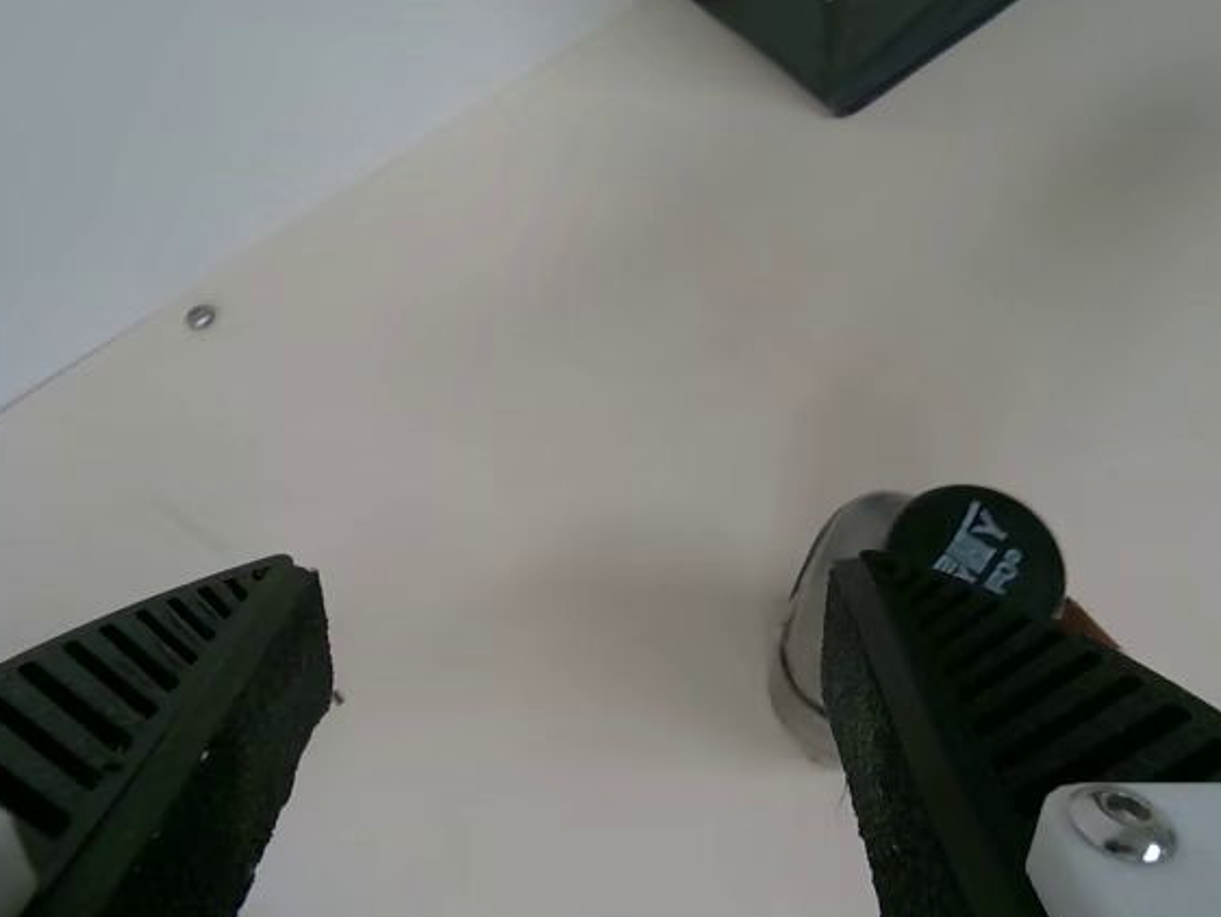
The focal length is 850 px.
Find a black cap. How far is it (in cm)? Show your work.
Pixel: (972, 535)
Edge pixels: (907, 507), (1065, 573)
Size in pixels = √((1065 − 907)² + (573 − 507)²) = 171 px
True size ≈ 3.5 cm
Distance from the camera = focal length × true size ÷ size in pixels = 850 × 3.5 ÷ 171 = 17.4 cm
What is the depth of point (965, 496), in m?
0.183
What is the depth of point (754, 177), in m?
0.420
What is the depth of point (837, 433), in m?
0.370
